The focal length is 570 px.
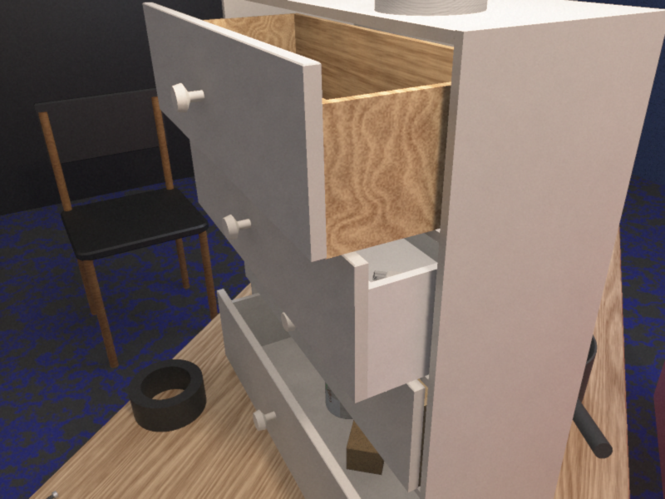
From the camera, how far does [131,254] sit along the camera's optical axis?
9.078ft

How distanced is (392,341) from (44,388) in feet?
5.98

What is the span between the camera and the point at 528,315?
0.52m

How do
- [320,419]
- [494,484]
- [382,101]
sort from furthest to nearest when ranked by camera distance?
[320,419] > [494,484] > [382,101]

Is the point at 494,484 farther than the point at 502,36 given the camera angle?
Yes

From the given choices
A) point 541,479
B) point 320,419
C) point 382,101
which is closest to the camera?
point 382,101

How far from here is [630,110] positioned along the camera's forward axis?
1.541 ft

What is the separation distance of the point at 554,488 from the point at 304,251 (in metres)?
0.50

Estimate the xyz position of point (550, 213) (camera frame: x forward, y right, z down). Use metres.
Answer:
(0.478, 0.182, -0.030)

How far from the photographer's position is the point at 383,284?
0.45m

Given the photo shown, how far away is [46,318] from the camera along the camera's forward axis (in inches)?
90.72

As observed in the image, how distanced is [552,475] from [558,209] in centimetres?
36.7

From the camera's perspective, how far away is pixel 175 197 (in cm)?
218.9

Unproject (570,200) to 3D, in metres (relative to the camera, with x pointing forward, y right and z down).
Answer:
(0.482, 0.200, -0.042)

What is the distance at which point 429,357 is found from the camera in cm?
50.7

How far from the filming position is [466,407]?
54.0 cm

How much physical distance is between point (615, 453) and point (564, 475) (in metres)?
0.09

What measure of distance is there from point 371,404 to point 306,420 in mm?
112

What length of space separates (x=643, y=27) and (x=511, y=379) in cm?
32.4

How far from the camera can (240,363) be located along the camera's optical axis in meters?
0.91

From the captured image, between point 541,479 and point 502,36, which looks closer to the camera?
point 502,36

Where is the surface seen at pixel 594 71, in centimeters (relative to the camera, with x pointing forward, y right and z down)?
(43.2, 19.8, -13.4)
